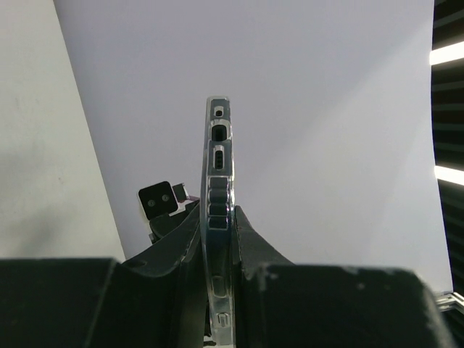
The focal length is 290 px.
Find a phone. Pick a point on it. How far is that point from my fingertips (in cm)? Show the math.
Where the fingertips would meet: at (220, 210), depth ≈ 14.9 cm
Phone: at (216, 199), depth ≈ 10.3 cm
Ahead = object depth − fingertip depth = 10.3 − 14.9 = -4.6 cm
Right of the fingertips ≈ 0.0 cm
Down from the fingertips ≈ -0.9 cm
Distance = √(ahead² + right² + down²) = √((-4.6)² + 0.0² + (-0.9)²) = 4.7 cm
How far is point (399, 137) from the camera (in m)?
0.80
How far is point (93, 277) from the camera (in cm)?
3.3
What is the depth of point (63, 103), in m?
0.56
